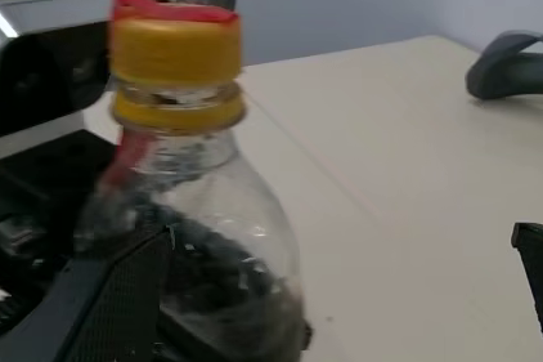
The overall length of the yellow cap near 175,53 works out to 2.7 centimeters.
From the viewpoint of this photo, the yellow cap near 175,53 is 10.1 centimeters away.
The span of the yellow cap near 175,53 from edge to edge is 1.3 centimeters.
